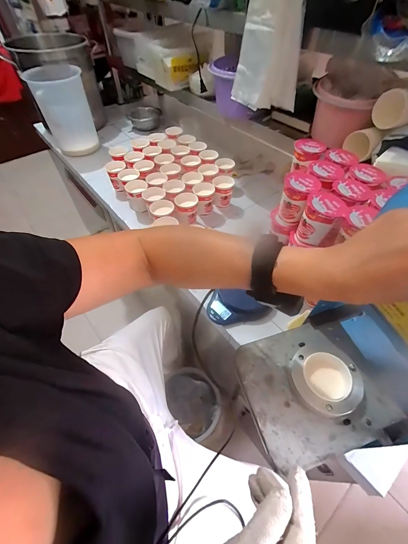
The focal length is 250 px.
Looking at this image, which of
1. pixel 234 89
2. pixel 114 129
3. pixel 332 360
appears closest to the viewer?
pixel 332 360

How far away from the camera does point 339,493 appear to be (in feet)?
3.17

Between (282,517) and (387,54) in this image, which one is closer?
(282,517)

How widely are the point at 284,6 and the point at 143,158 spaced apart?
1.798 feet

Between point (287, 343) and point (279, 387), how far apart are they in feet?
0.24

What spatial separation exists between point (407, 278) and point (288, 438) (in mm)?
265

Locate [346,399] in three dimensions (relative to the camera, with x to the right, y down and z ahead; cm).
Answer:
(19.8, 17.7, 34.7)

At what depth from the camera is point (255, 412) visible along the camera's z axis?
353mm

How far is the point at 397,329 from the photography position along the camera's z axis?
304 mm

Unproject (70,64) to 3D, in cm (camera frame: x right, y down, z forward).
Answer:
(-49.8, -77.5, 95.8)

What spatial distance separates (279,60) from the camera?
0.57m

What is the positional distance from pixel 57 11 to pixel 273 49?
1.14m

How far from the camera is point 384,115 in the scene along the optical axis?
1.753ft

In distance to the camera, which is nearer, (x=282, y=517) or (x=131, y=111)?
(x=282, y=517)

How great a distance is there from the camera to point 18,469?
17.3 cm

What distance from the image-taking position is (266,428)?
0.34m

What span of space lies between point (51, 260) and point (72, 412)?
0.458ft

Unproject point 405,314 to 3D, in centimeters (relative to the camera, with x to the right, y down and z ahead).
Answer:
(23.3, 4.9, 28.8)

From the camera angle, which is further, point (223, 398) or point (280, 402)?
point (223, 398)

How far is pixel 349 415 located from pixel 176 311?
3.220 feet

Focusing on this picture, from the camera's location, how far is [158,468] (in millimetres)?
431

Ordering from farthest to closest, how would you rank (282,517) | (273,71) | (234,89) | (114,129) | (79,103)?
(114,129)
(79,103)
(234,89)
(273,71)
(282,517)

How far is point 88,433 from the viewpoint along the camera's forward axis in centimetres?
22.7
